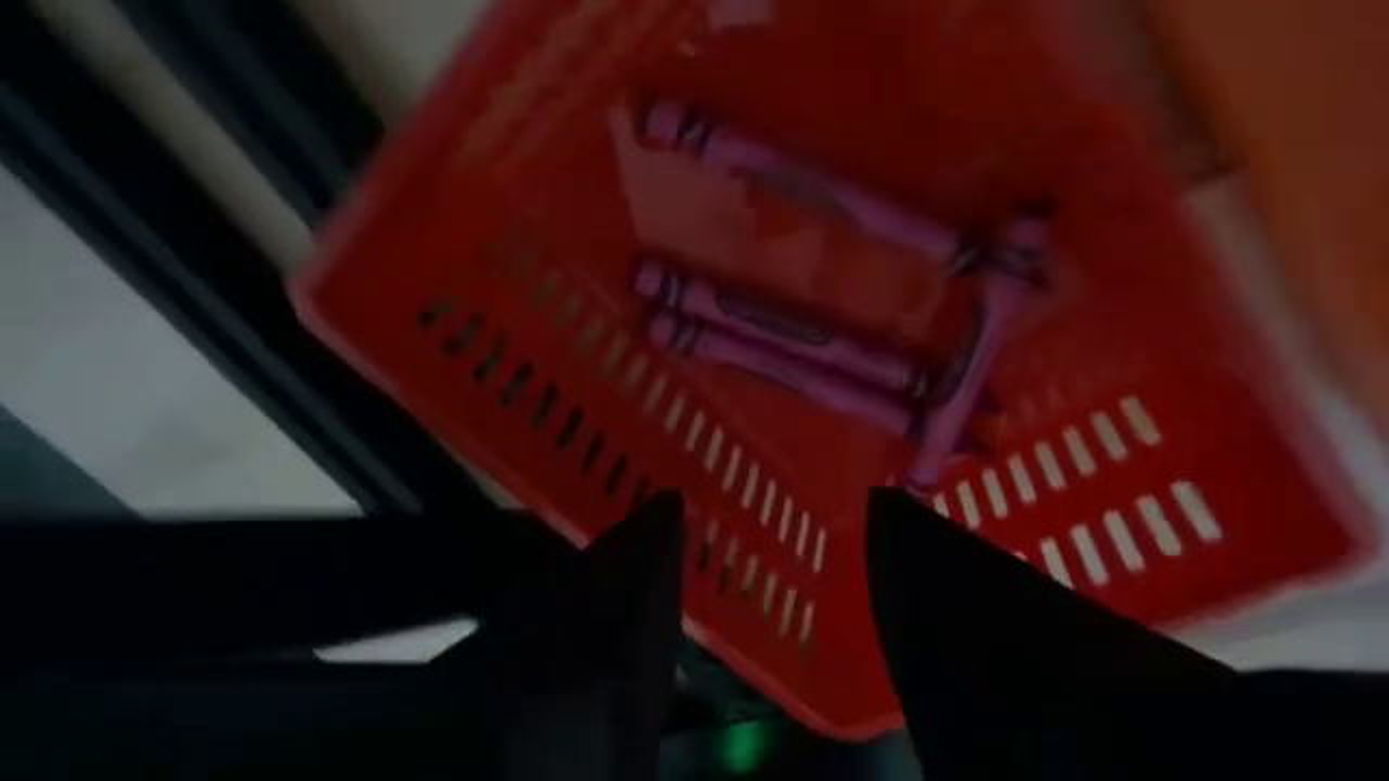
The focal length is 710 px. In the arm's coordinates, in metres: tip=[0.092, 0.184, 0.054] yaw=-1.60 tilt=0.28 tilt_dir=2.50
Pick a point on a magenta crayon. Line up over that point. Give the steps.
Magenta crayon: pixel (678, 126)
Going straight down, the gripper lands at: (793, 317)
Error right in the image ≈ -0.026 m
Error up in the image ≈ 0.041 m
Image right, in the arm's axes = (cos(yaw), sin(yaw)) = (cos(-1.60), sin(-1.60)) = (-0.029, -1.000)
Image up, in the arm's axes = (-sin(yaw), cos(yaw)) = (1.000, -0.029)
Move = error right · image right + error up · image up = -0.026 · (-0.029, -1.000) + 0.041 · (1.000, -0.029) = (0.042, 0.025) m
Target = tip + move = (0.092, 0.184) + (0.042, 0.025) = (0.134, 0.209) m
Length of the move = √(0.042² + 0.025²) = 0.049 m
Lined up already (within 0.02 m)? 0.049 ≥ 0.02, so no
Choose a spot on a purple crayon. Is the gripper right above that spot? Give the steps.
Purple crayon: pixel (678, 291)
Going straight down, the gripper lands at: (793, 317)
Error right in the image ≈ -0.027 m
Error up in the image ≈ 0.005 m
Image right, in the arm's axes = (cos(yaw), sin(yaw)) = (cos(-1.60), sin(-1.60)) = (-0.029, -1.000)
Image up, in the arm's axes = (-sin(yaw), cos(yaw)) = (1.000, -0.029)
Move = error right · image right + error up · image up = -0.027 · (-0.029, -1.000) + 0.005 · (1.000, -0.029) = (0.006, 0.027) m
Target = tip + move = (0.092, 0.184) + (0.006, 0.027) = (0.098, 0.211) m
Length of the move = √(0.006² + 0.027²) = 0.028 m
Lined up (within 0.02 m)? 0.028 ≥ 0.02, so no
